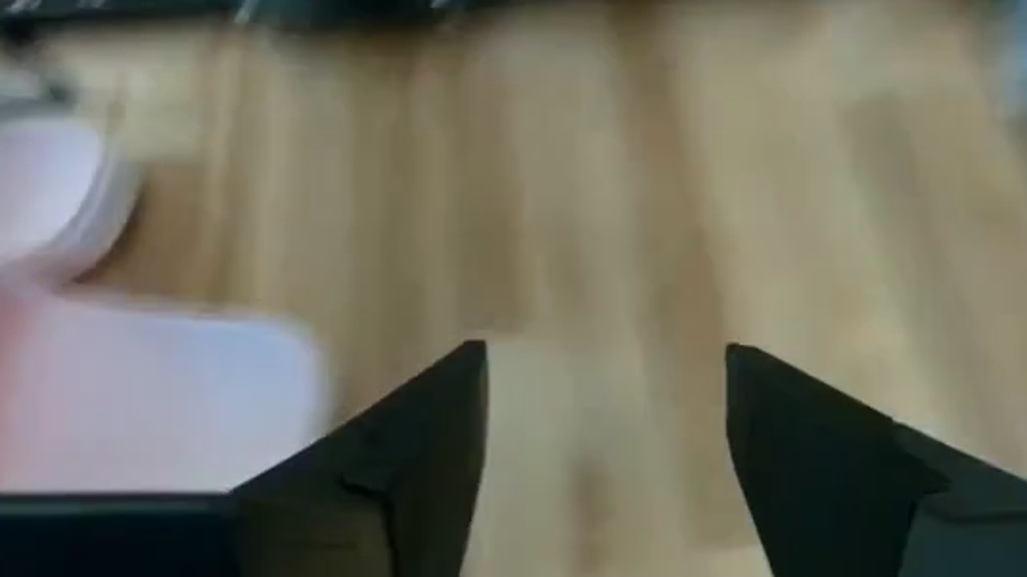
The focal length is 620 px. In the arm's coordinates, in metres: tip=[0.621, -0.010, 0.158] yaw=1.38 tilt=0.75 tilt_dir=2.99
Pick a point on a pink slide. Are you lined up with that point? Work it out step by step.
Pink slide: at (75, 376)
Spot straight below the gripper: (603, 462)
Gap right in the picture ≈ -0.232 m
Gap up in the picture ≈ 0.037 m
Picture right, in the arm's axes = (cos(yaw), sin(yaw)) = (cos(1.38), sin(1.38)) = (0.190, 0.982)
Picture up, in the arm's axes = (-sin(yaw), cos(yaw)) = (-0.982, 0.190)
Move = gap right × picture right + gap up × picture up = -0.232 × (0.190, 0.982) + 0.037 × (-0.982, 0.190) = (-0.080, -0.221) m
Goal = tip + move = (0.621, -0.010) + (-0.080, -0.221) = (0.541, -0.231) m
Distance to move = √((-0.080)² + (-0.221)²) = 0.235 m
Lined up (within 0.02 m)? 0.235 ≥ 0.02, so no
